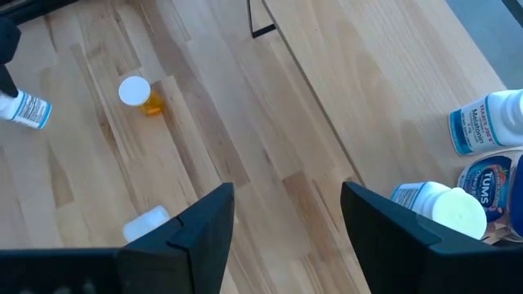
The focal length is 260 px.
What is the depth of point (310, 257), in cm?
40.8
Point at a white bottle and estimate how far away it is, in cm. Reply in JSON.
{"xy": [485, 122], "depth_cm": 23.5}
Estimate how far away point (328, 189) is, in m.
0.429
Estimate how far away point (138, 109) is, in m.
0.455
